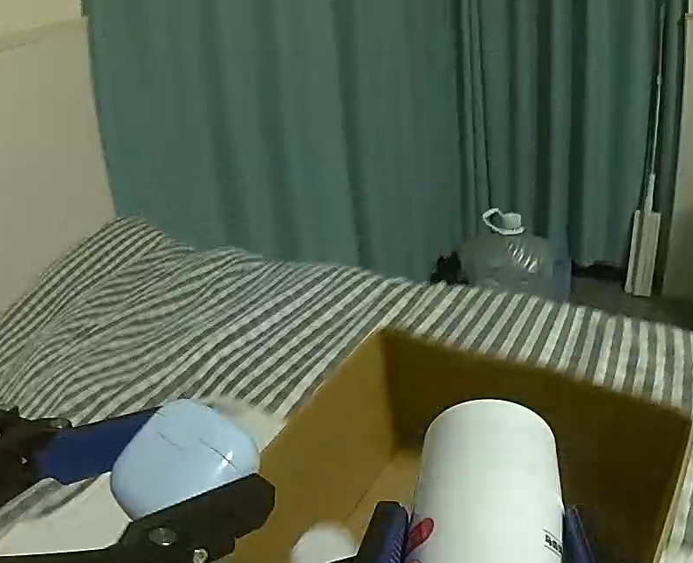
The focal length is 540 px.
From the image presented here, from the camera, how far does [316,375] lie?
514mm

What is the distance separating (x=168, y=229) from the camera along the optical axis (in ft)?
4.196

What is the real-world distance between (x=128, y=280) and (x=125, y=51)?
0.573 meters

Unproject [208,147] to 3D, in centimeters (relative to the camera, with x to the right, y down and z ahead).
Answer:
(-36.2, -34.3, 131.9)

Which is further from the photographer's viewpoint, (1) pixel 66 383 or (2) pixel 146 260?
(2) pixel 146 260

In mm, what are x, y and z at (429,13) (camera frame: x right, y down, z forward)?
(265, -1084, 1962)

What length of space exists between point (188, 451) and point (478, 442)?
9.6 cm

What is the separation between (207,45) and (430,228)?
1.247 meters

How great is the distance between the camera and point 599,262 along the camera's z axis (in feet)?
7.126

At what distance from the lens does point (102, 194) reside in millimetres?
1032

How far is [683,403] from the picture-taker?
0.378 m

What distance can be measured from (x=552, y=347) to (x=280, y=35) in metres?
1.242

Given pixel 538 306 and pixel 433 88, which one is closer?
pixel 538 306

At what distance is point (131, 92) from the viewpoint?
43.46 inches

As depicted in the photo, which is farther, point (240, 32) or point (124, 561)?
point (240, 32)

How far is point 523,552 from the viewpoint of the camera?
86 millimetres

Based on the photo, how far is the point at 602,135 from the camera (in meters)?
1.953
